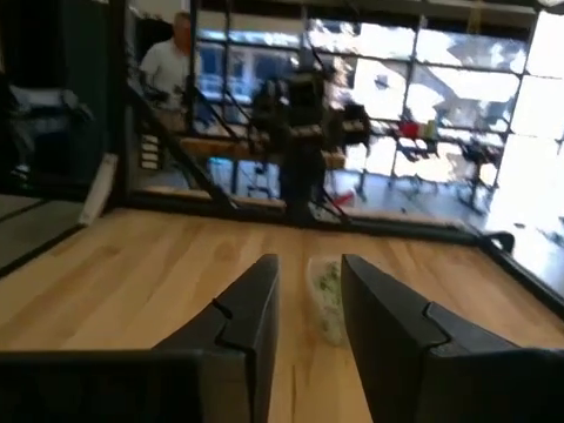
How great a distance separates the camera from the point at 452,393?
0.163 feet

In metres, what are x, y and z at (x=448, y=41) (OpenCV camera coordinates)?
(1.712, -1.748, 3.900)

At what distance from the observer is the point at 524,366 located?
0.037m

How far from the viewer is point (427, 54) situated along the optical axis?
155.37 inches

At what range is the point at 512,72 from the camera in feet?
12.666

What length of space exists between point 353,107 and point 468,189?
4016mm

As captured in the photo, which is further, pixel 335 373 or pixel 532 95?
pixel 532 95

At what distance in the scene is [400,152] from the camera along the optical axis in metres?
4.109

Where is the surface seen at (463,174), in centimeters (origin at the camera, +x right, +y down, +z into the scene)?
(194.1, -39.6, 406.9)

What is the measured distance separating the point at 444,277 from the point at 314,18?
158.66 inches

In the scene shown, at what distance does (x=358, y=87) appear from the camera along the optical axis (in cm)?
411.4

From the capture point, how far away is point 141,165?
2.649 ft

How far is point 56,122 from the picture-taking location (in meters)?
0.911

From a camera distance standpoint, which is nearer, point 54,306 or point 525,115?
point 54,306

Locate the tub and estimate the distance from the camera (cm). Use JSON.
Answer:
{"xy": [326, 297], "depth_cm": 42.5}

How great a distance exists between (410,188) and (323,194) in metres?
3.654

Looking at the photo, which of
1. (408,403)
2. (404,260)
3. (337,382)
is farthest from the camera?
(404,260)

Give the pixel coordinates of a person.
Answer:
(176,59)

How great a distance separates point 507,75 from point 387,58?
1215 mm
